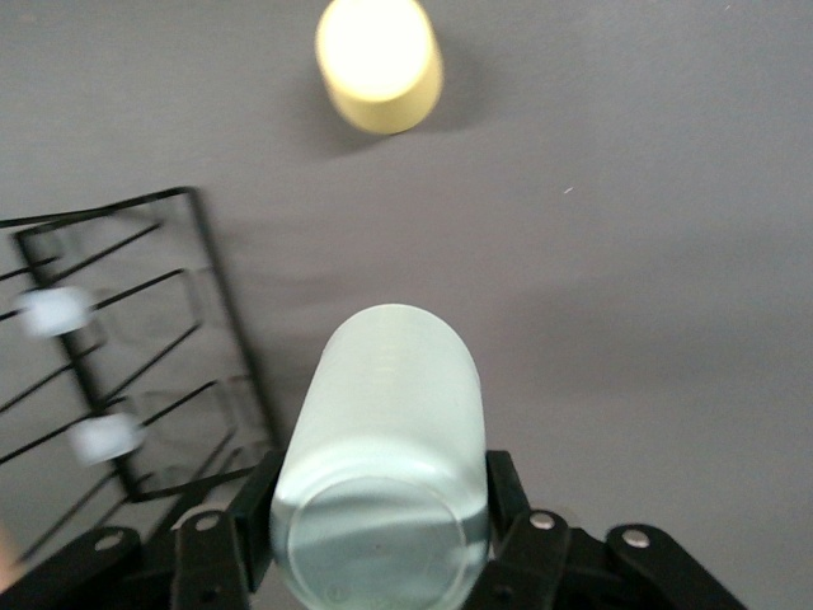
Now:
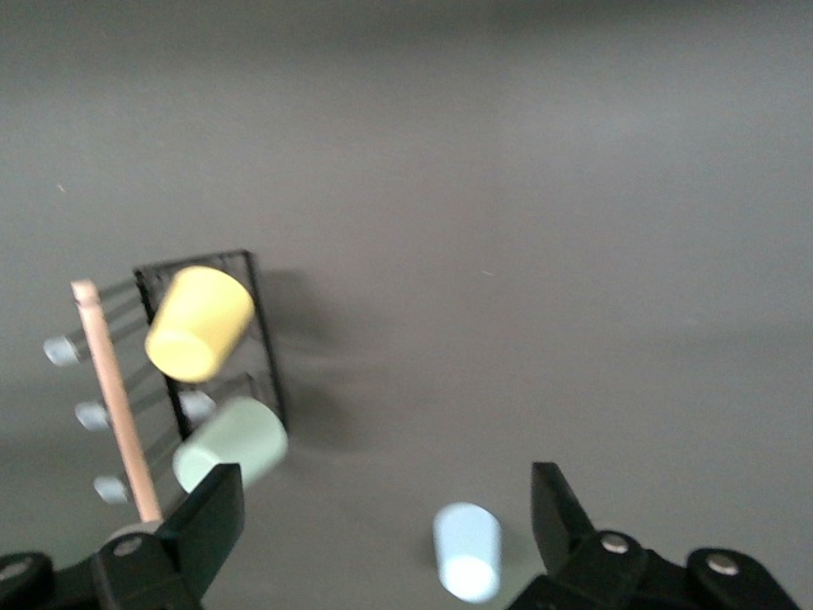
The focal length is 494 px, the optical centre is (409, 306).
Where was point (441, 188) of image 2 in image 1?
[490, 58]
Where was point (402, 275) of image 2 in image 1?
[437, 203]
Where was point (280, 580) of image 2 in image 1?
out of view
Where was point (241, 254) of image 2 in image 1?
[184, 193]
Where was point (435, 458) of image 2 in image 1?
hidden
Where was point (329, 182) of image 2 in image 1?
[313, 62]
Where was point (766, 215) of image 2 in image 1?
out of view
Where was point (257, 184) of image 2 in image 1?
[198, 76]
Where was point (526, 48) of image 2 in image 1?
out of view
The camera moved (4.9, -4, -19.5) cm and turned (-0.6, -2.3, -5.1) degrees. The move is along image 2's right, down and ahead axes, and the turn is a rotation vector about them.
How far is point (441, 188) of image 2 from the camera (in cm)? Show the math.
Match in image 1: (490, 58)
Lens distortion: small
With the camera's turn undone = (490, 58) rotated by (0.6, 2.3, 5.1) degrees = (533, 59)
Parallax in y = 59 − 188 = -129 px
Pixels from centre = 59 − 306 = -247 px
Depth = (focal length × move down − pixels from centre × move ahead) ÷ parallax = (494 × (-4) − (-247) × (-19.5)) ÷ (-129) = (-1976 − 4816.5) ÷ (-129) = -6792.5 ÷ (-129) = 52.7 cm
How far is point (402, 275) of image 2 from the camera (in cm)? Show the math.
Match in image 1: (437, 203)
Lens distortion: small
With the camera's turn undone = (437, 203) rotated by (0.6, 2.3, 5.1) degrees = (466, 201)
Parallax in y = 201 − 275 = -74 px
Pixels from centre = 201 − 306 = -105 px
Depth = (focal length × move down − pixels from centre × move ahead) ÷ parallax = (494 × (-4) − (-105) × (-19.5)) ÷ (-74) = (-1976 − 2047.5) ÷ (-74) = -4023.5 ÷ (-74) = 54.4 cm
